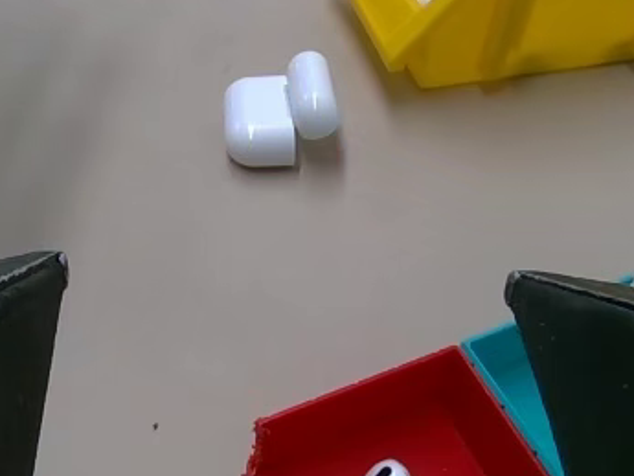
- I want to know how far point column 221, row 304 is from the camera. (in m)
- Looks like 0.278 m.
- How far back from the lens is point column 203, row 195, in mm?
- 318 mm, roughly.
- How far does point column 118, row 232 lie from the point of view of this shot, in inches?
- 11.8 in from the camera.
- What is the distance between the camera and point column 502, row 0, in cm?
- It's about 34.1 cm away.
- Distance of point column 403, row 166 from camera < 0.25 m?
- no
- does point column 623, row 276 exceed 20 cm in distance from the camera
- yes
